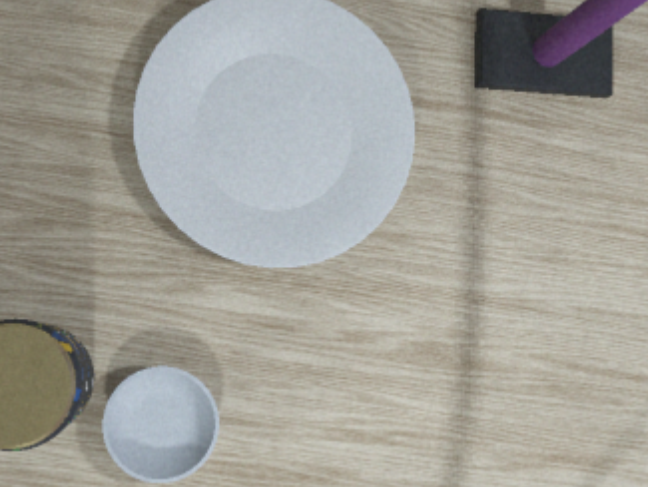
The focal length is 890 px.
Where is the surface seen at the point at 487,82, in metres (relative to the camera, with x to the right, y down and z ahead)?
(0.134, -0.132, 0.744)

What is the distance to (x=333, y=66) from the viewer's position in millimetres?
728

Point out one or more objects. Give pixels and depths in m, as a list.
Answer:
- plate (274, 128): 0.716 m
- jar (18, 384): 0.521 m

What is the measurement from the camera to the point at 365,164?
28.40 inches

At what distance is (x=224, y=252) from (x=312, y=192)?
90mm

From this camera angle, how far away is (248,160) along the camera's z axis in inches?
27.90

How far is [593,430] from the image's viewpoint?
0.742 meters

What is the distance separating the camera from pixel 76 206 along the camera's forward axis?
2.239 ft

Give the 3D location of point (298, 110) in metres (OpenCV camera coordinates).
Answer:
(-0.021, -0.107, 0.721)

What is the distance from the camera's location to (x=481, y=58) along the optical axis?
2.446 ft

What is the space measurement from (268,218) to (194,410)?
0.160 meters

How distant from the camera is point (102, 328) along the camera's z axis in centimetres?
67.5

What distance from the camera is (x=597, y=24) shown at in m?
0.664
